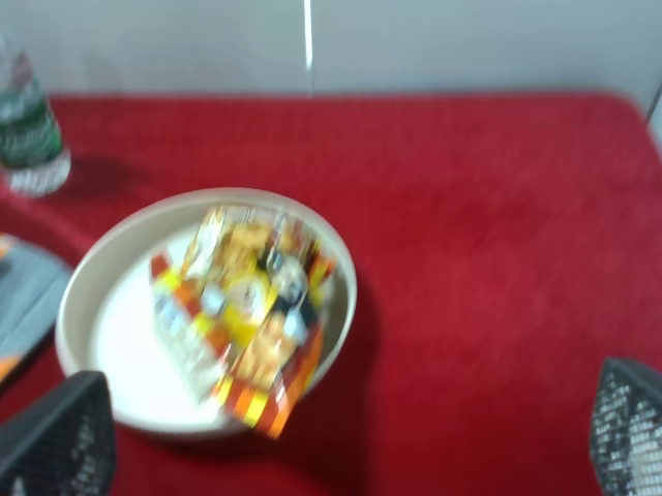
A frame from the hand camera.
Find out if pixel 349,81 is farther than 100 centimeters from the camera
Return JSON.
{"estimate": false}

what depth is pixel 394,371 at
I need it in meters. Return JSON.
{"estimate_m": 0.444}

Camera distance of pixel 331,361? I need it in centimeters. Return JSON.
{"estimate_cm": 41.3}

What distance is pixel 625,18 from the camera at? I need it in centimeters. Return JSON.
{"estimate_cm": 64.0}

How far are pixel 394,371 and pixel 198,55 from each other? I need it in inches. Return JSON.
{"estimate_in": 16.2}

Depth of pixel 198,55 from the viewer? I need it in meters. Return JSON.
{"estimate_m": 0.665}

